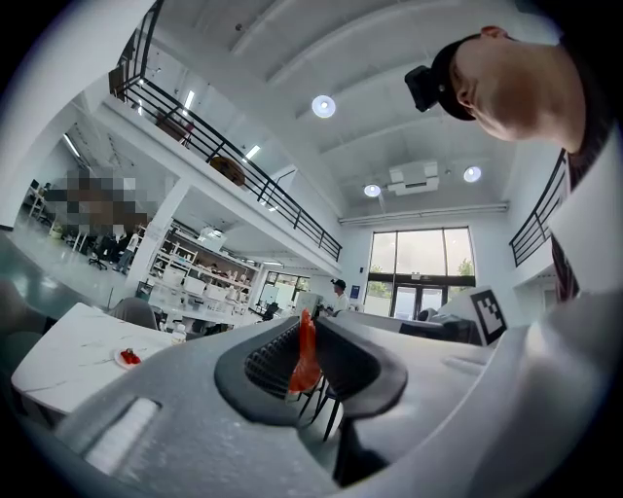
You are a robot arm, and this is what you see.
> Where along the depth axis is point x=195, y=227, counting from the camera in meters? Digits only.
4.77
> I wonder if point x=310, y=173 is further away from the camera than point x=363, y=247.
no
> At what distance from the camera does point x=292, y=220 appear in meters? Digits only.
4.06
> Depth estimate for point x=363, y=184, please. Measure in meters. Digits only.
5.15
